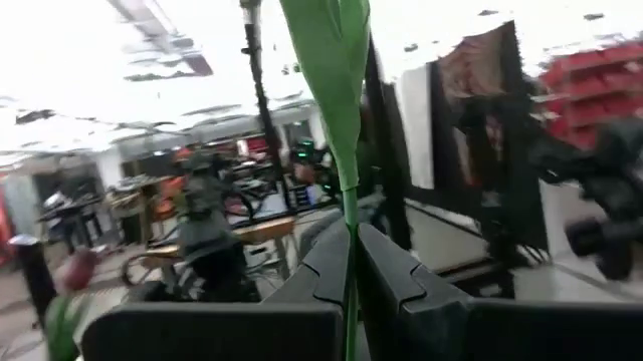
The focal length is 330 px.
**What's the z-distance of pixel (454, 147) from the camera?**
About 320 cm.

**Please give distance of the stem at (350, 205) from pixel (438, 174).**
I get 375 cm.

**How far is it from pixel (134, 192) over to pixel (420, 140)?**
My estimate is 418 cm.

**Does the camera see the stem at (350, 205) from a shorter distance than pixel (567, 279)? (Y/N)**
Y

